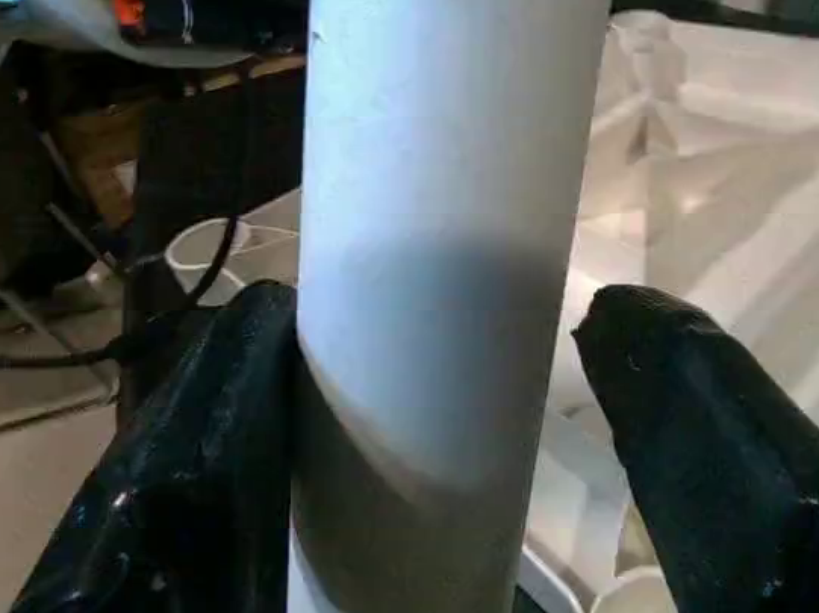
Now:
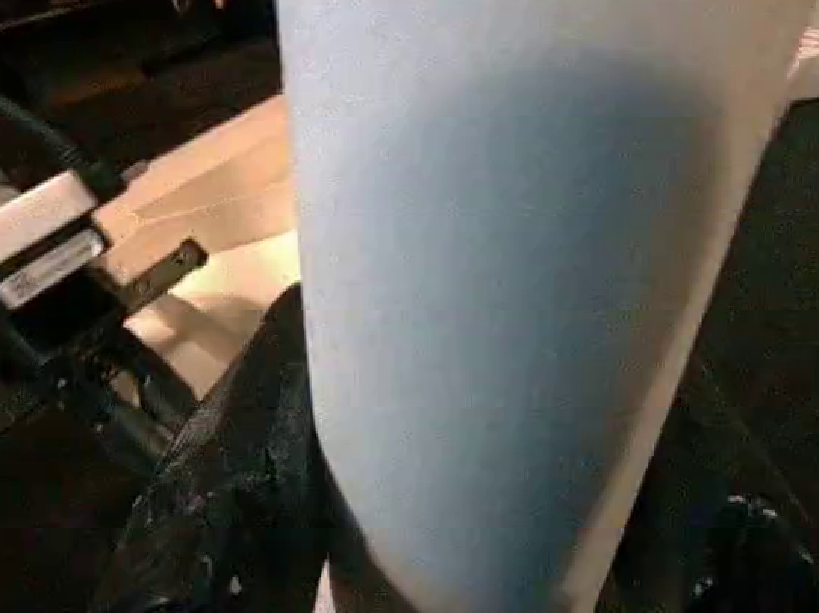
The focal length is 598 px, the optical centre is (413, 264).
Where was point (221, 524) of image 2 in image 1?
on the gripper
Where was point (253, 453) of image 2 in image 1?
on the gripper
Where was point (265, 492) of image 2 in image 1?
on the gripper
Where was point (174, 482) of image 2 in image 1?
on the gripper
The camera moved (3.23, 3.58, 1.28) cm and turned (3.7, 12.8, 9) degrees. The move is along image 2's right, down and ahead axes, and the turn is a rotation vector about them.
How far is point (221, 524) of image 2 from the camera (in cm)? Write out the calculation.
Match in image 1: it moves with the camera, so can't triangulate
Depth by eye ≈ 5.6 cm
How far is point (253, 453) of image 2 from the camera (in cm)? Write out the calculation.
Match in image 1: it moves with the camera, so can't triangulate
Depth by eye ≈ 6.3 cm
